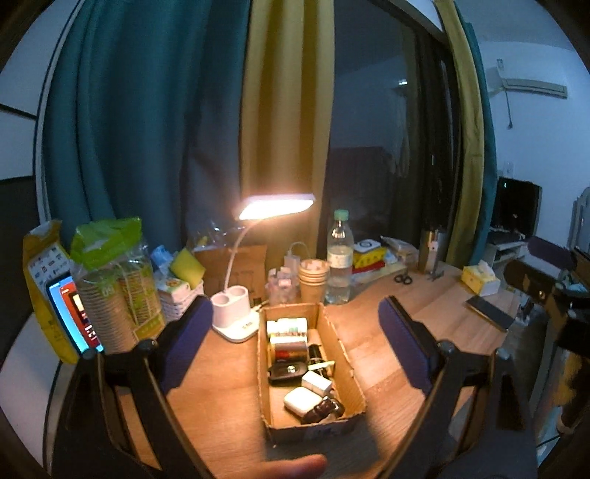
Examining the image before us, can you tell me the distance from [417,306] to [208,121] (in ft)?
2.229

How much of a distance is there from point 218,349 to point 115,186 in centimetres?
43.8

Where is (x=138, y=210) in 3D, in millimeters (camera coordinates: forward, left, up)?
(452, 370, 66)

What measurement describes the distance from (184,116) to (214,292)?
0.421 meters

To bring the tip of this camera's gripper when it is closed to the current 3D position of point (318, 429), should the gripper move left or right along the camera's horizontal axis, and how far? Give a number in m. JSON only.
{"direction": "right", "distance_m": 0.031}

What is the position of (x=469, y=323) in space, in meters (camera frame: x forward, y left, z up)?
(0.400, -0.435, -0.211)

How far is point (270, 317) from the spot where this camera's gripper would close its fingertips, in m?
0.330

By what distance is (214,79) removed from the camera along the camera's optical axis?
1.296 ft

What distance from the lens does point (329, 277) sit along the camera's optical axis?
1.738 ft

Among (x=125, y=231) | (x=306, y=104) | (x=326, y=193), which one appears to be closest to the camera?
(x=125, y=231)

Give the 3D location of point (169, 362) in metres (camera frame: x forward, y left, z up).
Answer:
(0.067, 0.046, -0.047)

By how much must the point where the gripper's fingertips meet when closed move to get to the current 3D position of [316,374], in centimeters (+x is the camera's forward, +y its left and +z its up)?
(16.7, -3.6, -17.3)

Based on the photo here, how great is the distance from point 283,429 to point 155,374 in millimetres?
211

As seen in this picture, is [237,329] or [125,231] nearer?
[125,231]

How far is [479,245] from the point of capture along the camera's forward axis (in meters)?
0.938

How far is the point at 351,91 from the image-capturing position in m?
0.790

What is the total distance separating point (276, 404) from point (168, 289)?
252 mm

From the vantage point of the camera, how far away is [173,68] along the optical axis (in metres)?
0.370

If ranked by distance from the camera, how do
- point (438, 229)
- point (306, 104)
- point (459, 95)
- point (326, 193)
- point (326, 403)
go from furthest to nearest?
1. point (459, 95)
2. point (326, 193)
3. point (438, 229)
4. point (306, 104)
5. point (326, 403)

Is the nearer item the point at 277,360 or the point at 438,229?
the point at 277,360

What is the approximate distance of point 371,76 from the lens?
0.836 metres

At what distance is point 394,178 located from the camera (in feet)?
3.809

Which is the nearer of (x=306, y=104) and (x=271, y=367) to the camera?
(x=271, y=367)

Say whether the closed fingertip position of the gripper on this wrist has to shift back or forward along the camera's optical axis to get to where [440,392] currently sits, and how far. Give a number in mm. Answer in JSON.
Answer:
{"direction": "back", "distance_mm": 83}

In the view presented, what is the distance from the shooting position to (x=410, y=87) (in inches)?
41.37

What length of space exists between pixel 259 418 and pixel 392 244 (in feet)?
2.345

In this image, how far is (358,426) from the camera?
0.749ft
